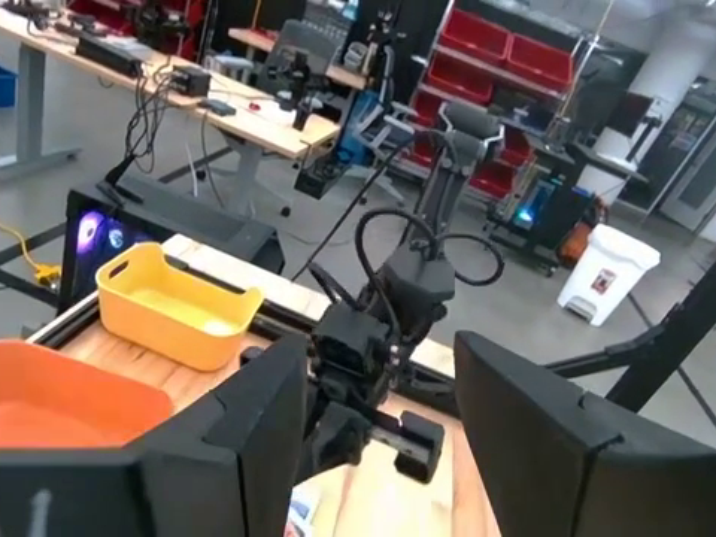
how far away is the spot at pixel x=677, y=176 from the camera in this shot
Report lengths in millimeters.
4828

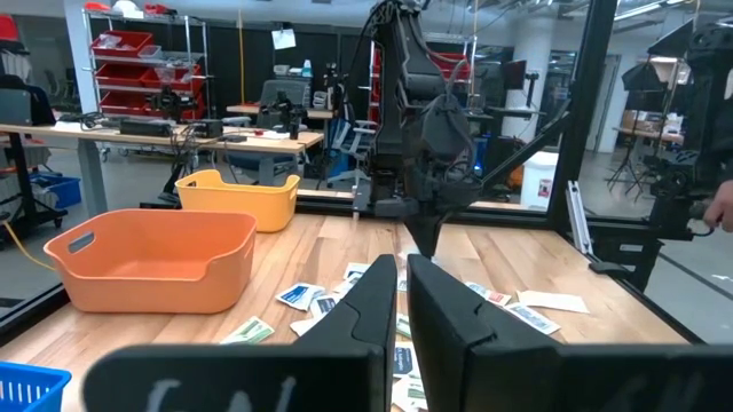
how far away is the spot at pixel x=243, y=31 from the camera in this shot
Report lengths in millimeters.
4496

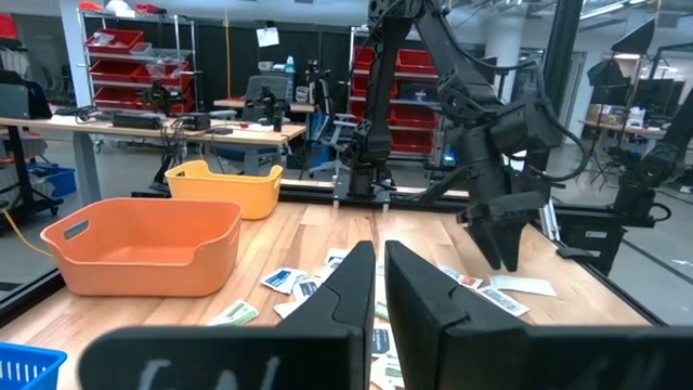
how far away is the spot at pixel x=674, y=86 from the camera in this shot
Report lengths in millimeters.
4359

